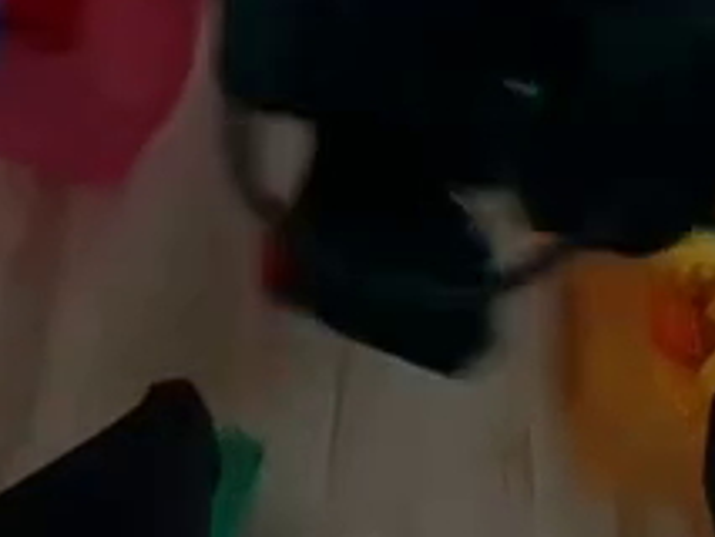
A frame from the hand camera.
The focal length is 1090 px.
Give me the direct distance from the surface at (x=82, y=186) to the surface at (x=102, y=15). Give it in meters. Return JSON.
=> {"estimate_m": 0.111}
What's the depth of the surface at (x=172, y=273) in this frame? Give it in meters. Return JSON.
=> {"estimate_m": 0.454}
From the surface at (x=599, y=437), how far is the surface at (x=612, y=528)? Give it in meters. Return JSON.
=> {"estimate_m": 0.039}
